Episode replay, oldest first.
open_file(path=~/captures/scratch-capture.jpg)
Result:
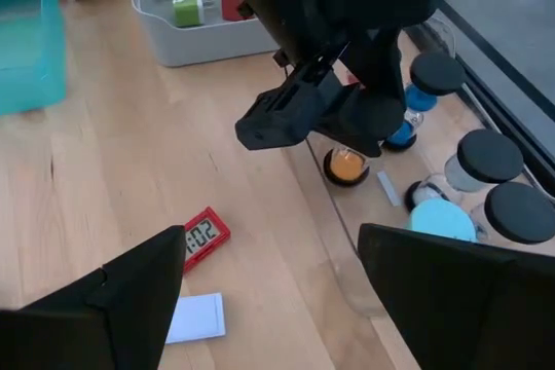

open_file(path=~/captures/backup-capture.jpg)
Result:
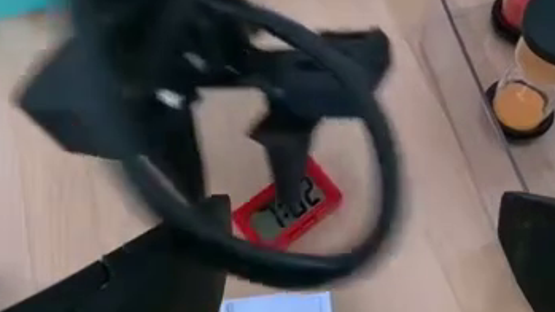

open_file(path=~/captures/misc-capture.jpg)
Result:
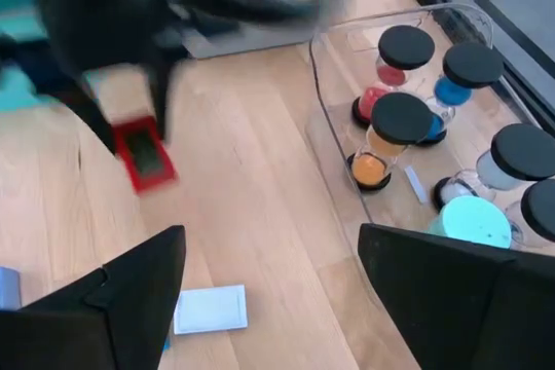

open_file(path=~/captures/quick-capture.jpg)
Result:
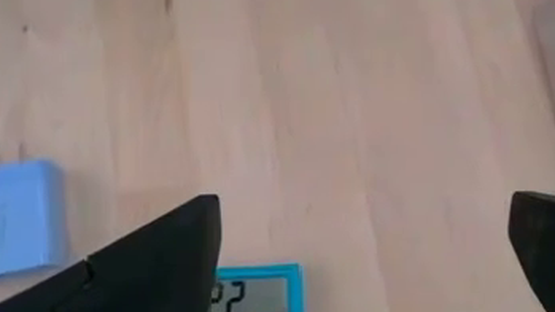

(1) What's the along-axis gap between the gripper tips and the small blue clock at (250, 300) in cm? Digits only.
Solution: 13.0
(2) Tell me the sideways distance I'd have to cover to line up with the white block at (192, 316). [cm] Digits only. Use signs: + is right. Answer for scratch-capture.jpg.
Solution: -5.5
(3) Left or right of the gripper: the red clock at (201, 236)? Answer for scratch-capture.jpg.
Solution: left
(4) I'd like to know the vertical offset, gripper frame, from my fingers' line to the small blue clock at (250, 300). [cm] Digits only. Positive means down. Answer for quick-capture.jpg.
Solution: 12.6
